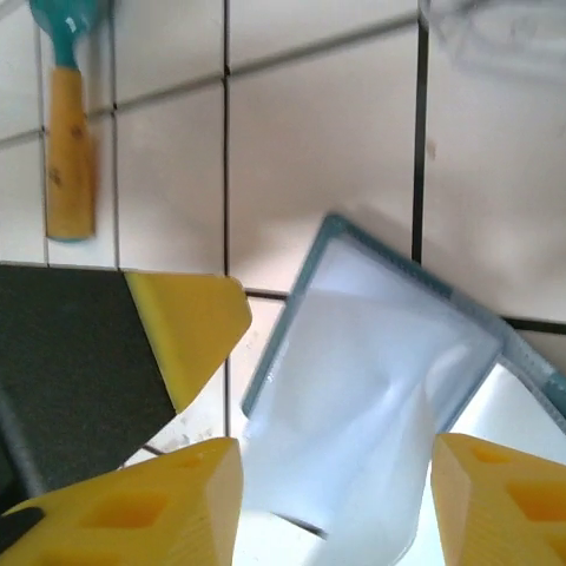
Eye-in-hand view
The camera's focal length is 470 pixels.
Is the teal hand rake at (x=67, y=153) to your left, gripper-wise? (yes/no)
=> yes
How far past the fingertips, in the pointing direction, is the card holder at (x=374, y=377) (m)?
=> 0.065
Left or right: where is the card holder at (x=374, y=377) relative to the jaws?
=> right
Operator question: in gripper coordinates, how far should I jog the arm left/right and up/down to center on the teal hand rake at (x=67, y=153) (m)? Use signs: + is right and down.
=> (-0.155, -0.022)
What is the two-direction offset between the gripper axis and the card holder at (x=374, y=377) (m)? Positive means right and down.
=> (0.015, 0.029)
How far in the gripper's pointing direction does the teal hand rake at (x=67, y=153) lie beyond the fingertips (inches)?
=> 8.3
